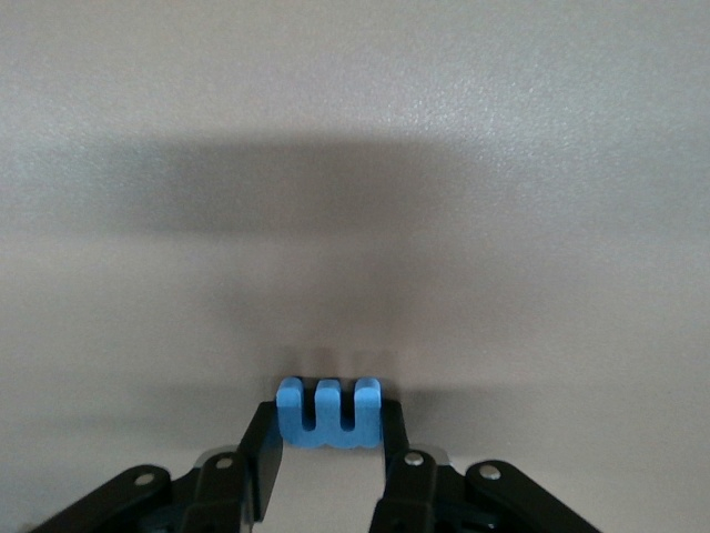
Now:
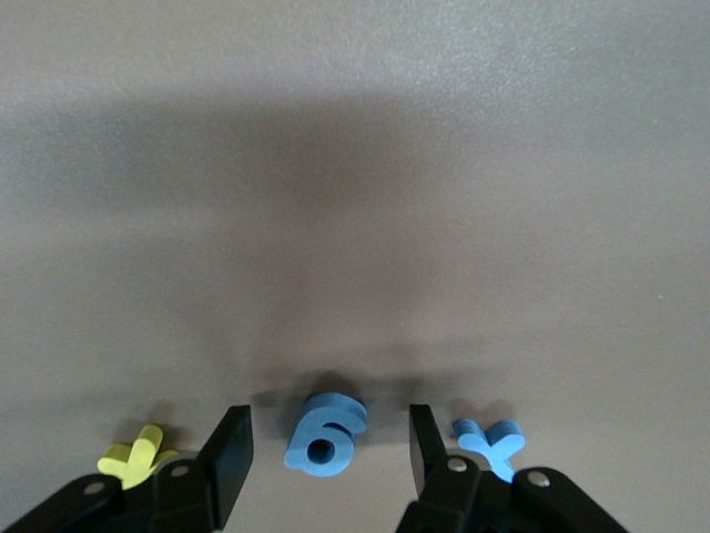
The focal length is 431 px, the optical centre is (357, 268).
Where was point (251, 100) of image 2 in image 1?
[154, 290]
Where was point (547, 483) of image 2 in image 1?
on the gripper
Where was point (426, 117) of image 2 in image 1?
[293, 322]
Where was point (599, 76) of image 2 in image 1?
[435, 310]
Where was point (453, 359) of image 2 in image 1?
[311, 514]
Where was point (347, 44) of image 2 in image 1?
[232, 261]
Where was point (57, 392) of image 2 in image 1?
out of view
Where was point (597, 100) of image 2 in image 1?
[434, 328]
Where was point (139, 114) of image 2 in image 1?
[66, 288]
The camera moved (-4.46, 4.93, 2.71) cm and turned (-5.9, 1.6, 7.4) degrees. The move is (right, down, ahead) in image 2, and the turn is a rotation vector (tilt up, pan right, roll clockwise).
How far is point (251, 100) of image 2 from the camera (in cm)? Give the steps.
Match in image 1: (154, 290)
Lens distortion: small
Corrected for the turn = (154, 290) rotated by (5.9, -1.6, -7.4) degrees = (142, 273)
Shift in y = 273 - 100 = 173 px
Pixels from centre = 273 - 268 = 5 px
Depth = (focal length · move down - pixels from centre · move ahead) / shift = (431 · 4.93 - 5 · 2.71) / 173 = (2124.83 - 13.55) / 173 = 2111.28 / 173 = 12.2 cm
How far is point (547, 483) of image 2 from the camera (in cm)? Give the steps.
Match in image 1: it moves with the camera, so can't triangulate
Depth ≈ 10.1 cm
